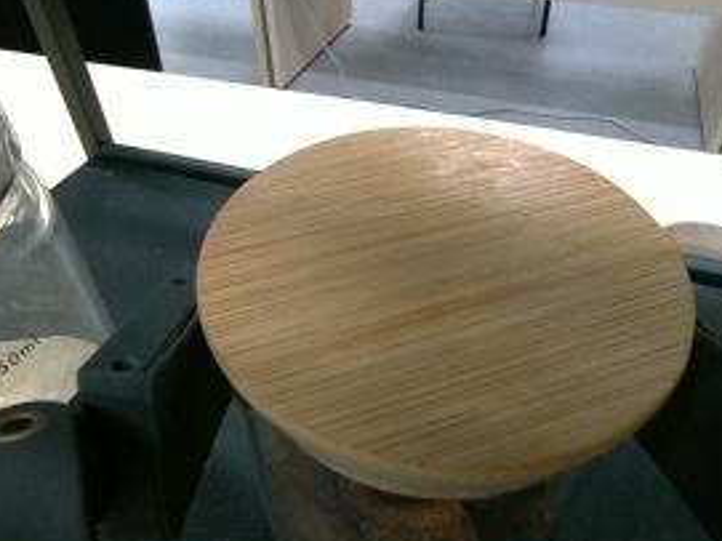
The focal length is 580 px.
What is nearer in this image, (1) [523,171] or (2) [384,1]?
(1) [523,171]

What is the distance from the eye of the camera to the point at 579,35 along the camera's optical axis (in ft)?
6.295

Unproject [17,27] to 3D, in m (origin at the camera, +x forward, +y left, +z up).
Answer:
(1.081, 0.646, 0.456)

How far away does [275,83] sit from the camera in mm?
1655

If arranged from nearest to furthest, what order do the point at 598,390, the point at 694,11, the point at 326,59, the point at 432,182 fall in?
the point at 598,390 → the point at 432,182 → the point at 694,11 → the point at 326,59

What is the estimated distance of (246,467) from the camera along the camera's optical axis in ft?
0.506

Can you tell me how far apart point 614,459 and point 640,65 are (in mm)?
1926

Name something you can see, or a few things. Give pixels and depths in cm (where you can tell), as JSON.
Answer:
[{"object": "round bamboo lid", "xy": [446, 302], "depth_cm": 6.4}, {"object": "glass jar", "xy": [403, 513]}]

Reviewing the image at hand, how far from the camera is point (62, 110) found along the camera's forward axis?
32.3cm

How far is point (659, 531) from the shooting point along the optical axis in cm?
13.9

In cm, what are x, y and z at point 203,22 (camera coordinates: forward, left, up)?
(202.5, 55.2, 87.3)

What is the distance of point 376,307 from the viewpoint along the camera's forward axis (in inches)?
2.50

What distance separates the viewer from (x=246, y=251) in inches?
2.72

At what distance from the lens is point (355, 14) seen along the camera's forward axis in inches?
81.59

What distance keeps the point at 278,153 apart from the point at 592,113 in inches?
58.58

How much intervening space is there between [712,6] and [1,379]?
150.7cm

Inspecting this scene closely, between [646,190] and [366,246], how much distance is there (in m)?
0.231

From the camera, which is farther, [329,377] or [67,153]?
[67,153]
